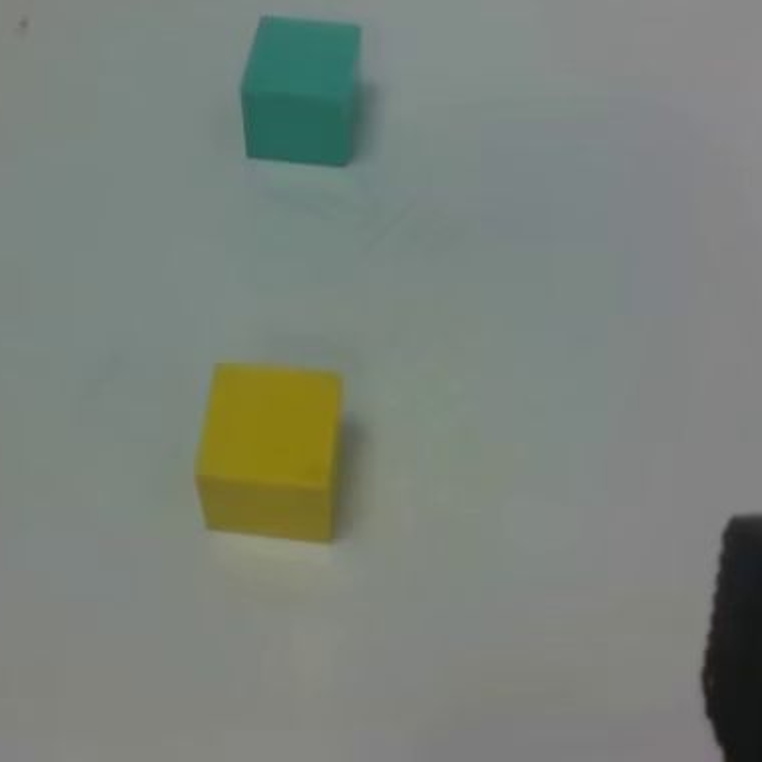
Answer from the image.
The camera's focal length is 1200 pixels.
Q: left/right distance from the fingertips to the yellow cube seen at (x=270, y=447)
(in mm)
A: Right by 9 millimeters.
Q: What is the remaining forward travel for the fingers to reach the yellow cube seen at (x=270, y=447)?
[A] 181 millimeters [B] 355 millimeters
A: A
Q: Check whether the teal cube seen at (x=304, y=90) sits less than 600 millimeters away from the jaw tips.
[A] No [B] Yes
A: B
